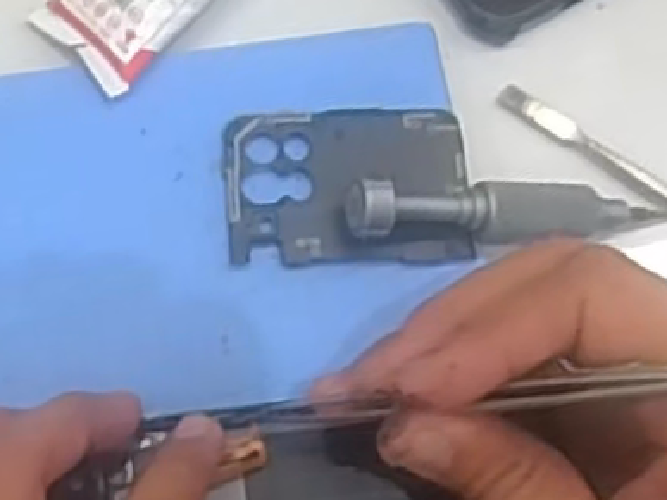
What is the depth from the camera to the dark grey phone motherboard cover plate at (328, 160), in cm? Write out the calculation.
Opposite edges: (224, 191), (468, 183)
True size across the line of sight ~ 7.2 cm
Apparent size = sqrt((468 - 224)**2 + (191 - 183)**2) = 244 px
Focal length ~ 1160 px
Distance = focal length * true size / apparent size = 1160 * 7.2 / 244 = 34.2 cm
